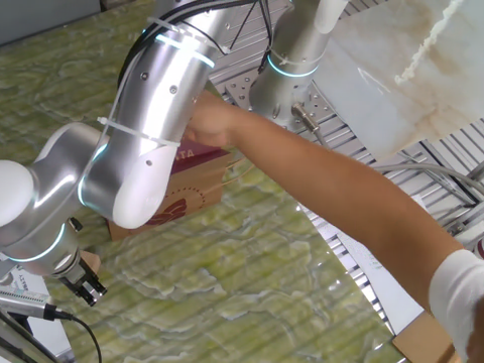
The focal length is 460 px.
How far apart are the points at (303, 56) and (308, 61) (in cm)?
2.1
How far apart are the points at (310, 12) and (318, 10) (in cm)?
2.2
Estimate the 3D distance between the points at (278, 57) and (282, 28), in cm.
7.3
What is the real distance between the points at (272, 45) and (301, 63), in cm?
7.8
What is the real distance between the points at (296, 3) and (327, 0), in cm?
6.9
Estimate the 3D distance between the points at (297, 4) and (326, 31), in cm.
9.5
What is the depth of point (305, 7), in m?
0.923
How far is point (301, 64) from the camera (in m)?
1.051
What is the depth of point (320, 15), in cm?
91.5
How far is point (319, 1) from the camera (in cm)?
88.8
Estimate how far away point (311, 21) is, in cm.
94.4
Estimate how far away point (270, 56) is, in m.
1.092
